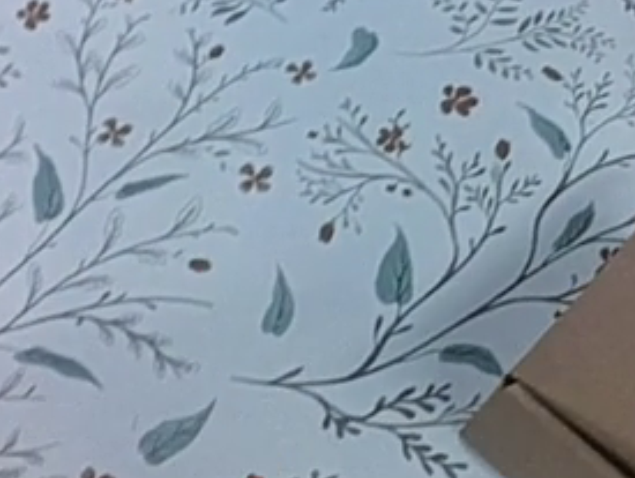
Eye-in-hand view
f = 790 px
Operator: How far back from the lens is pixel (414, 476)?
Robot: 10 in
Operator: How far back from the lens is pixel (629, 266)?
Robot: 9 in
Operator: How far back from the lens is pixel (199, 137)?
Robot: 12 in
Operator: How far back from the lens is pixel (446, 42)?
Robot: 13 in
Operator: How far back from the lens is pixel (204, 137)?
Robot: 12 in
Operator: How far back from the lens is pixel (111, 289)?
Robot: 11 in
